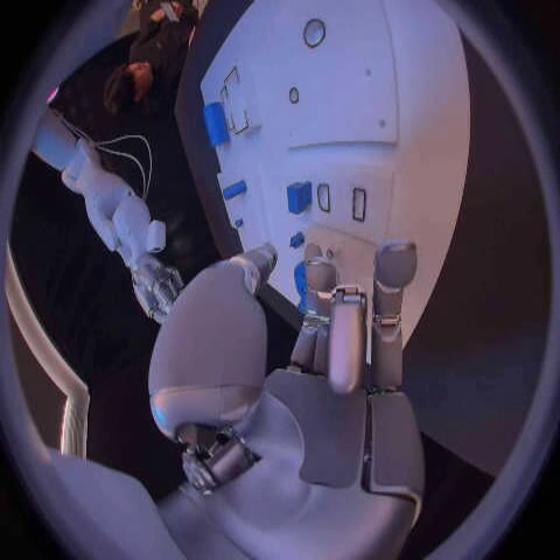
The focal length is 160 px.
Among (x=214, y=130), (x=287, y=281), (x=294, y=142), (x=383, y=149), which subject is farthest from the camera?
(x=287, y=281)

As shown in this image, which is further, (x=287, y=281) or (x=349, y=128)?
(x=287, y=281)

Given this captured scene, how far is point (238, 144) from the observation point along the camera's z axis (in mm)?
210

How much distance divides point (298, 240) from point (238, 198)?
145 millimetres

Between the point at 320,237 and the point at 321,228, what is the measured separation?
11 millimetres

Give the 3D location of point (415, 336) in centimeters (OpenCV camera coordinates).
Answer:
(15.1, 5.1, 13.9)

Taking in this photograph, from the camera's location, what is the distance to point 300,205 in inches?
5.80

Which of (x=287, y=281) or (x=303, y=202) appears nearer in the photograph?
(x=303, y=202)

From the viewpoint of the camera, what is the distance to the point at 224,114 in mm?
191

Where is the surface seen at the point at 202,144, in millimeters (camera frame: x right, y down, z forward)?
(-203, -275, 314)

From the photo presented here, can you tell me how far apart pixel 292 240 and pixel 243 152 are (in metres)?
0.138

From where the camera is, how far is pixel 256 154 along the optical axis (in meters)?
0.193

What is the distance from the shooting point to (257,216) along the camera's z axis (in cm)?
25.4

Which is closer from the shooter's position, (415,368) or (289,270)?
(415,368)

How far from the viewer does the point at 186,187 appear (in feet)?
1.622

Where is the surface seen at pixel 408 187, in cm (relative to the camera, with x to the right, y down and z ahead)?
(9.1, -5.4, 8.6)

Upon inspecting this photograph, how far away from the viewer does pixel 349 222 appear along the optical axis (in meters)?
0.135

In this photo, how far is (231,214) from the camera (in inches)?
12.73

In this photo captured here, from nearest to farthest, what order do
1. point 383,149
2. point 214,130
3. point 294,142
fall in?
1. point 383,149
2. point 294,142
3. point 214,130

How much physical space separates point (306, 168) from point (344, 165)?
0.145 feet

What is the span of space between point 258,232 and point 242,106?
6.58 inches

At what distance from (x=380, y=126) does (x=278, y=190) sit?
0.139 metres

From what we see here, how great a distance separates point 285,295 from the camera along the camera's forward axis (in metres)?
0.343
